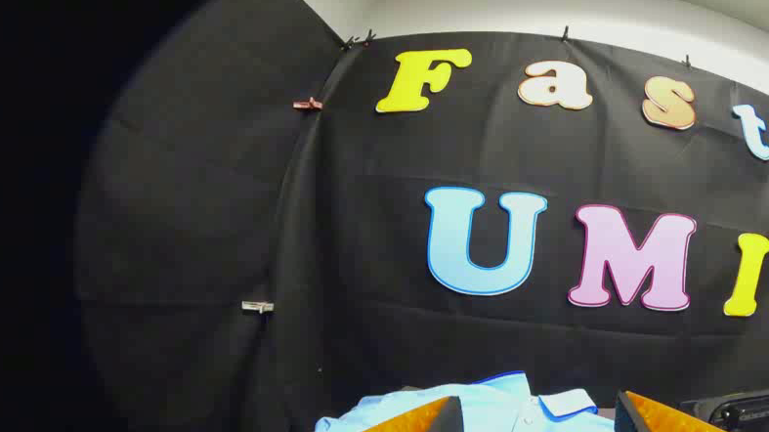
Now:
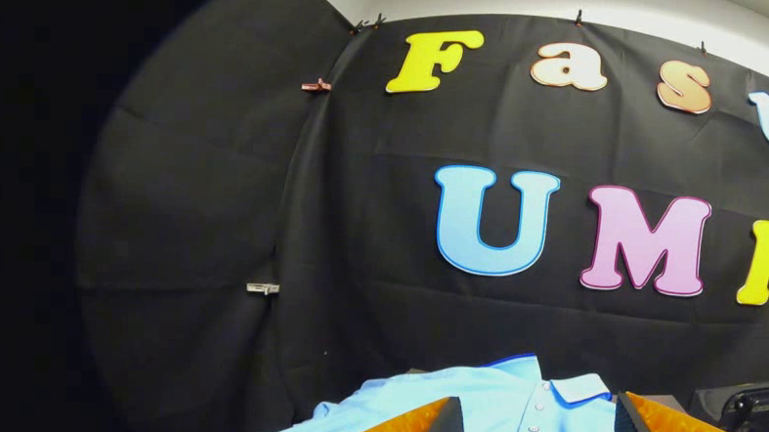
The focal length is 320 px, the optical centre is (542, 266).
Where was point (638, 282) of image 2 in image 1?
[625, 299]
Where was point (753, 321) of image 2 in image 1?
[741, 332]
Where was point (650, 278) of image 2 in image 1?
[637, 294]
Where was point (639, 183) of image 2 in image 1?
[625, 201]
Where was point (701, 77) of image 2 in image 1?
[685, 93]
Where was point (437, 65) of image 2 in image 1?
[426, 85]
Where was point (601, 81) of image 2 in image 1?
[587, 99]
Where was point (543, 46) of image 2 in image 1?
[530, 64]
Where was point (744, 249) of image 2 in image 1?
[729, 263]
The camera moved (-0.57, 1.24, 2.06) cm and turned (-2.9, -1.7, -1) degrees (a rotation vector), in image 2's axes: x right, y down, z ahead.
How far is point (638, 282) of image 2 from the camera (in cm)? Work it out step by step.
Same point in image 1: (625, 299)
Lens distortion: small
Without the rotation = (625, 299) rotated by (2.9, 1.7, 1) degrees = (634, 284)
Shift in x = 634 − 638 = -4 px, too small to triangulate
Depth ≈ 86.8 cm
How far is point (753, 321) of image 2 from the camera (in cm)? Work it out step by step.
Same point in image 1: (741, 332)
Lens distortion: too large to triangulate
Depth ≈ 90.9 cm
